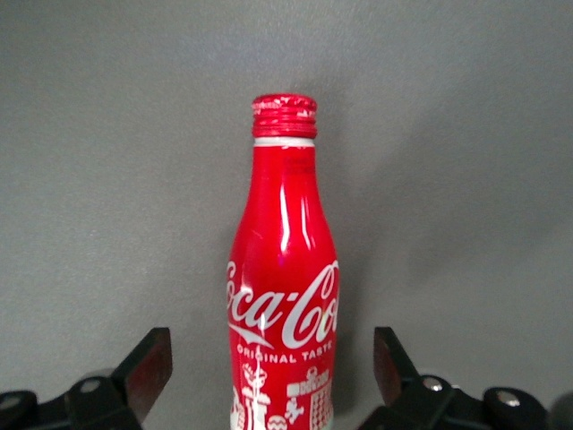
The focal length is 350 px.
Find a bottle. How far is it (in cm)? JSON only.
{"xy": [283, 263], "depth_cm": 11.9}
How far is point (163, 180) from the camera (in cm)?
17.3
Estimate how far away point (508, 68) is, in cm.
16.9
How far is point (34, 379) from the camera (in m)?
0.184
